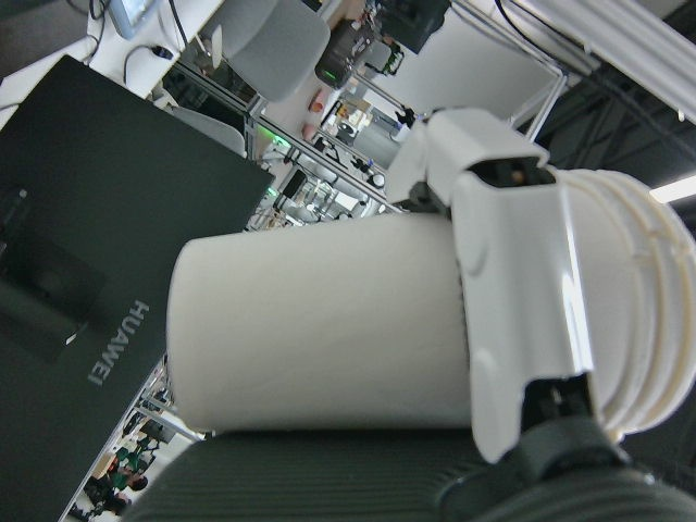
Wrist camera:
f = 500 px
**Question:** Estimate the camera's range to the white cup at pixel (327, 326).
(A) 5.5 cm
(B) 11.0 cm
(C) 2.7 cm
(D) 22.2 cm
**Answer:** (B) 11.0 cm

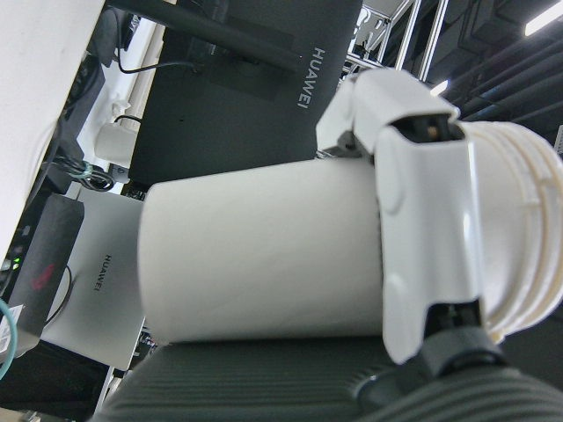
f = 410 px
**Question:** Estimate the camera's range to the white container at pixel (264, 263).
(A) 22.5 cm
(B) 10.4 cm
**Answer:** (B) 10.4 cm

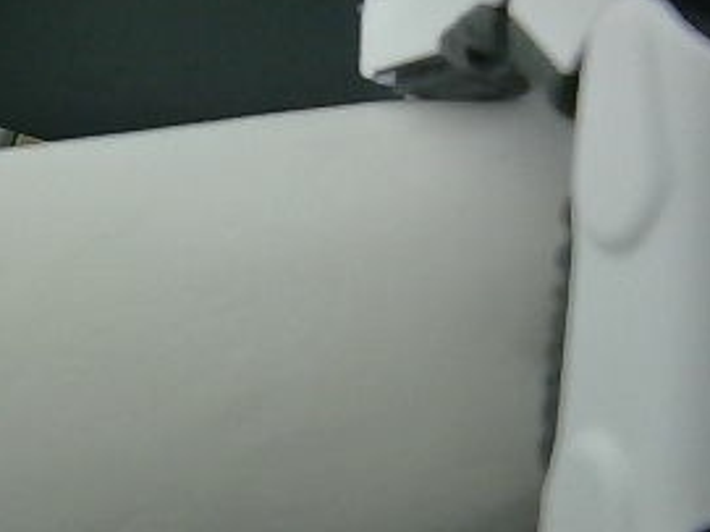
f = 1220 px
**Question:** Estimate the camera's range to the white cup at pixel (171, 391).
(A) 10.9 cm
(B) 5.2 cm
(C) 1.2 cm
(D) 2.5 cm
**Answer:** (A) 10.9 cm

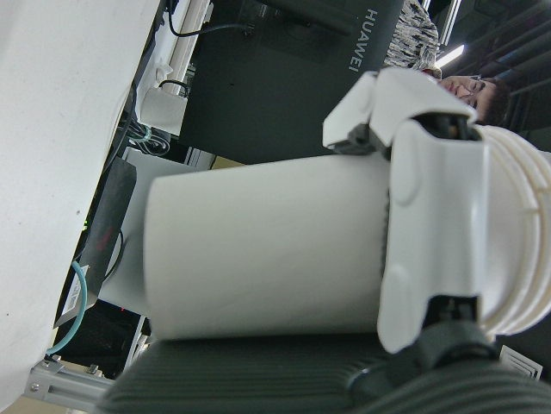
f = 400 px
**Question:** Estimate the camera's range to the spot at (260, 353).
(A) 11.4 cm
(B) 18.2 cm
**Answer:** (A) 11.4 cm

